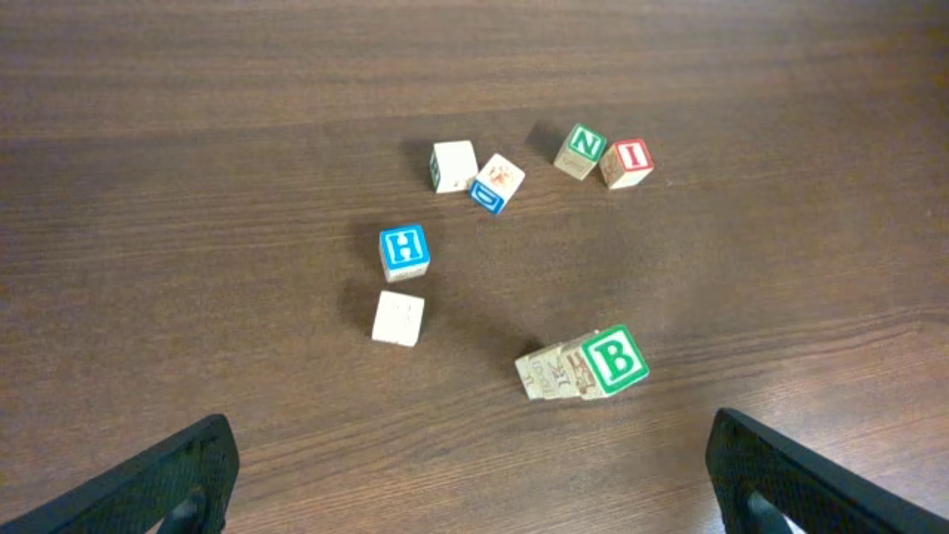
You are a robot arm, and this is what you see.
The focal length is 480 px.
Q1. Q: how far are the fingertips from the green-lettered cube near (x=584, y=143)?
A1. 35.7 cm.

